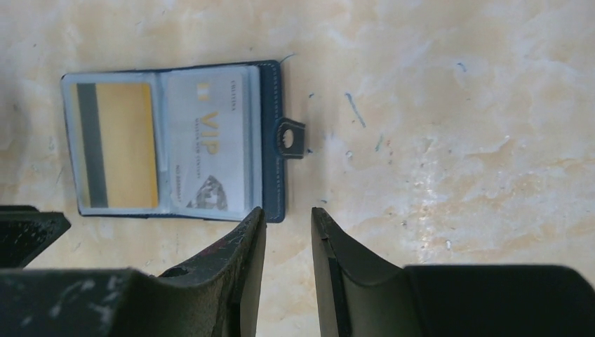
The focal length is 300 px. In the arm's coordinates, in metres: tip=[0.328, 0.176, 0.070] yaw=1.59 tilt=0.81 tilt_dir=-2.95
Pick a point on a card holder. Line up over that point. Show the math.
Card holder: at (180, 151)
Spot straight below the gripper: (305, 195)
Error right in the picture ≈ -0.080 m
Error up in the picture ≈ 0.029 m
Picture right, in the arm's axes = (cos(yaw), sin(yaw)) = (cos(1.59), sin(1.59)) = (-0.019, 1.000)
Picture up, in the arm's axes = (-sin(yaw), cos(yaw)) = (-1.000, -0.019)
Move = error right × picture right + error up × picture up = -0.080 × (-0.019, 1.000) + 0.029 × (-1.000, -0.019) = (-0.027, -0.081) m
Goal = tip + move = (0.328, 0.176) + (-0.027, -0.081) = (0.301, 0.095) m
Distance to move = √((-0.027)² + (-0.081)²) = 0.085 m
Already lined up (within 0.02 m)? 0.085 ≥ 0.02, so no
